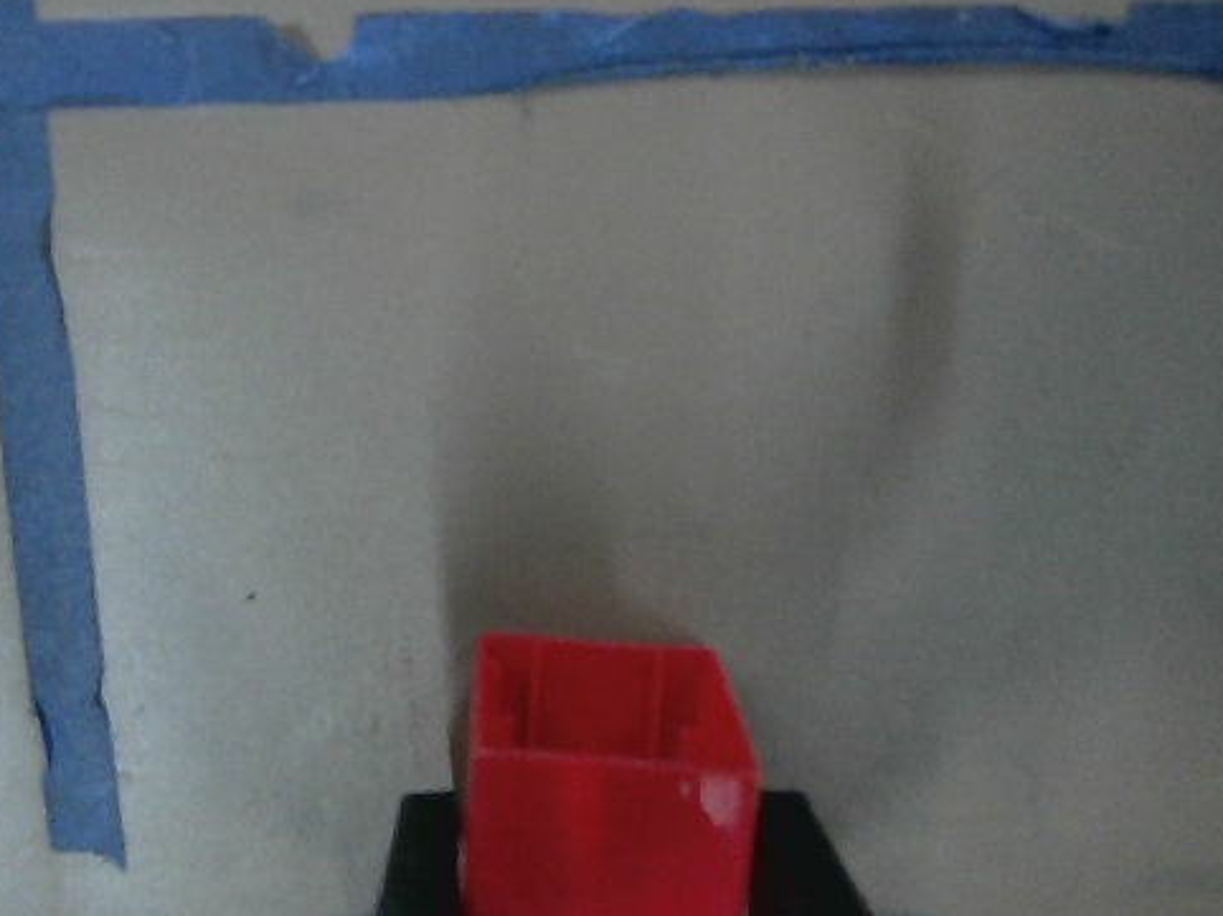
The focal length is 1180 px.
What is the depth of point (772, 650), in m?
0.15
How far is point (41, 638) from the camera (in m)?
0.15
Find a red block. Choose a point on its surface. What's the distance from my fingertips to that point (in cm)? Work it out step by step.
Where the fingertips would meet: pixel (602, 861), depth ≈ 16.0 cm
Red block: pixel (615, 767), depth ≈ 12.4 cm
Ahead = object depth − fingertip depth = 12.4 − 16.0 = -3.6 cm
Right of the fingertips ≈ -0.1 cm
Down from the fingertips ≈ -2.3 cm
Total distance = √(ahead² + right² + down²) = √((-3.6)² + (-0.1)² + (-2.3)²) = 4.3 cm
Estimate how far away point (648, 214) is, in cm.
14.1
